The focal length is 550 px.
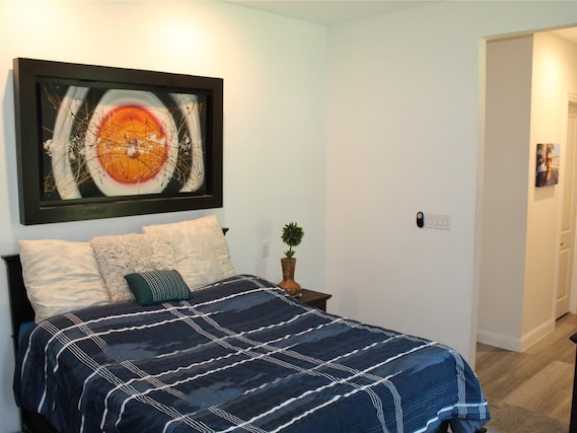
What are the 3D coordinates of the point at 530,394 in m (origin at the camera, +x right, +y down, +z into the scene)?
(1.66, 1.22, 3.77)

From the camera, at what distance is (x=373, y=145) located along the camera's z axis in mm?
4310

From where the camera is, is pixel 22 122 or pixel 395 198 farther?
pixel 395 198

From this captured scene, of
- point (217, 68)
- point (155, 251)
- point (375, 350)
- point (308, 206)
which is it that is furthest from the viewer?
point (308, 206)

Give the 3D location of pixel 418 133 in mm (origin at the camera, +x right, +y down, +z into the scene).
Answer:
(952, -609, 4037)

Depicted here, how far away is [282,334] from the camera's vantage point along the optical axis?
278 cm

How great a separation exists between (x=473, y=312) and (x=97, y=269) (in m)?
2.50

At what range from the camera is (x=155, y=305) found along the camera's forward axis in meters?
2.98

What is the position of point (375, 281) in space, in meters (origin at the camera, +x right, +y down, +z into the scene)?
(0.70, 0.52, 4.41)

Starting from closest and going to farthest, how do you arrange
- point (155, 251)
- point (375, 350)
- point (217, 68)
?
1. point (375, 350)
2. point (155, 251)
3. point (217, 68)

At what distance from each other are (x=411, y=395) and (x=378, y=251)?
2.18 meters

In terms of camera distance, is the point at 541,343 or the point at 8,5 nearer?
the point at 8,5

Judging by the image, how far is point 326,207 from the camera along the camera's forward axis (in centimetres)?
468

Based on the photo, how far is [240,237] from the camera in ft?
13.4

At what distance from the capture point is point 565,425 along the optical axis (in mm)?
3329

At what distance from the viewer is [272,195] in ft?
14.0

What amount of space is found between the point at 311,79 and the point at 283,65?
32cm

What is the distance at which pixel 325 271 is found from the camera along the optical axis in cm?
473

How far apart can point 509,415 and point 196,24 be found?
3234 millimetres

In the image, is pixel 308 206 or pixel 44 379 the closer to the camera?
pixel 44 379

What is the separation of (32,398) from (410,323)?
2.65m

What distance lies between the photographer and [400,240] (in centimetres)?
423

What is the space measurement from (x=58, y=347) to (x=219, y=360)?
774 mm
